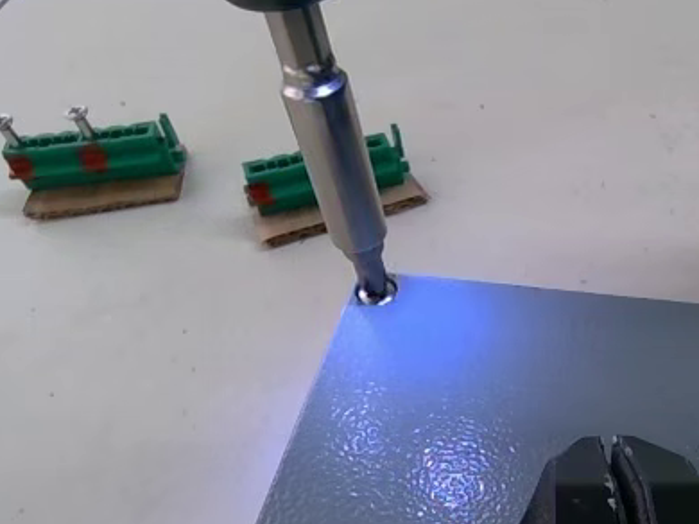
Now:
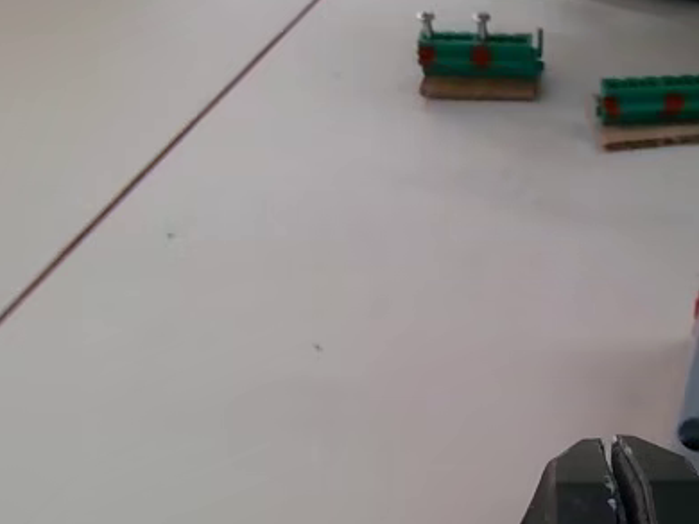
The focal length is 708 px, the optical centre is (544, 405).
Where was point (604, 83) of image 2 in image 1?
[247, 168]
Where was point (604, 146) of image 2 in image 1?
[265, 241]
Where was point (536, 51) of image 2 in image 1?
[166, 139]
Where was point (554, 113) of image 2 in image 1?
[203, 210]
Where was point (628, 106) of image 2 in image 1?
[282, 191]
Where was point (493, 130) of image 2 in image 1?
[125, 244]
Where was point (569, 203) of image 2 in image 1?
[221, 324]
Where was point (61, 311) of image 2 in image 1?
out of view
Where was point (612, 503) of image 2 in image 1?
on the gripper
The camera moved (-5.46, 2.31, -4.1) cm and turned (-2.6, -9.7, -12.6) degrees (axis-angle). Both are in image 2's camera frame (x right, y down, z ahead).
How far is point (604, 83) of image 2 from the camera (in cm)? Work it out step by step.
Same point in image 1: (247, 168)
Lens distortion: small
With the camera's turn undone = (247, 168) rotated by (2.6, 9.7, 12.6) degrees = (434, 99)
Parallax in x = 434 - 604 = -170 px
Pixels from centre = 434 - 544 = -110 px
Depth = (focal length * move right - pixels from centre * move ahead) / parallax = (708 * (-5.46) - (-110) * (-4.1)) / (-170) = (-3865.68 - 451) / (-170) = -4316.68 / (-170) = 25.4 cm
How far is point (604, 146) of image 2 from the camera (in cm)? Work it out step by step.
Same point in image 1: (265, 241)
Lens distortion: small
With the camera's turn undone = (265, 241) rotated by (2.6, 9.7, 12.6) degrees = (436, 173)
Parallax in x = 436 - 604 = -168 px
Pixels from centre = 436 - 544 = -108 px
Depth = (focal length * move right - pixels from centre * move ahead) / parallax = (708 * (-5.46) - (-108) * (-4.1)) / (-168) = (-3865.68 - 442.8) / (-168) = -4308.48 / (-168) = 25.6 cm
